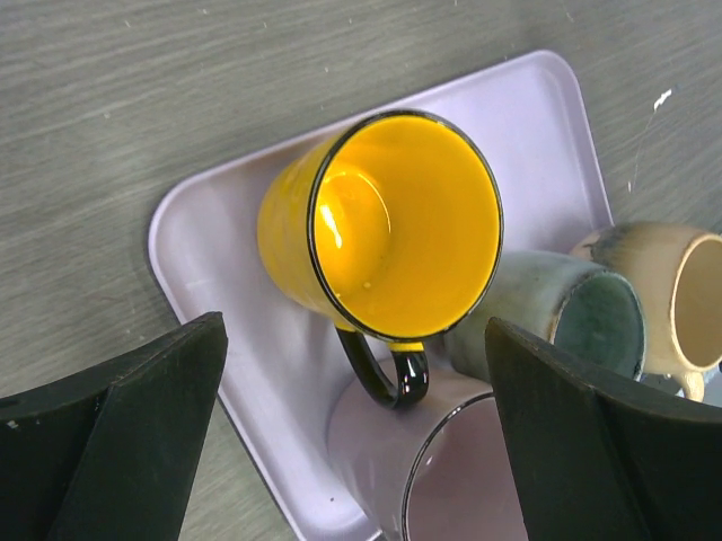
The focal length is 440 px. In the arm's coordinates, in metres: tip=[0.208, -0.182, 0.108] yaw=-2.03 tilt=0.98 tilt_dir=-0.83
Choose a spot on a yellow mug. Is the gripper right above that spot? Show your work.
Yellow mug: pixel (384, 225)
Spot straight below the gripper: (347, 321)
Error right in the image ≈ 0.059 m
Error up in the image ≈ 0.044 m
Image right, in the arm's axes = (cos(yaw), sin(yaw)) = (cos(-2.03), sin(-2.03)) = (-0.443, -0.896)
Image up, in the arm's axes = (-sin(yaw), cos(yaw)) = (0.896, -0.443)
Move = error right × image right + error up × image up = 0.059 × (-0.443, -0.896) + 0.044 × (0.896, -0.443) = (0.013, -0.072) m
Target = tip + move = (0.208, -0.182) + (0.013, -0.072) = (0.221, -0.254) m
Length of the move = √(0.013² + (-0.072)²) = 0.073 m
Lined up (within 0.02 m)? 0.073 ≥ 0.02, so no
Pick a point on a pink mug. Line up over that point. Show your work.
Pink mug: pixel (450, 485)
Spot straight below the gripper: (347, 321)
Error right in the image ≈ 0.098 m
Error up in the image ≈ -0.106 m
Image right, in the arm's axes = (cos(yaw), sin(yaw)) = (cos(-2.03), sin(-2.03)) = (-0.443, -0.896)
Image up, in the arm's axes = (-sin(yaw), cos(yaw)) = (0.896, -0.443)
Move = error right × image right + error up × image up = 0.098 × (-0.443, -0.896) + (-0.106) × (0.896, -0.443) = (-0.138, -0.041) m
Target = tip + move = (0.208, -0.182) + (-0.138, -0.041) = (0.070, -0.223) m
Length of the move = √((-0.138)² + (-0.041)²) = 0.144 m
Lined up before moving (within 0.02 m)? 0.144 ≥ 0.02, so no
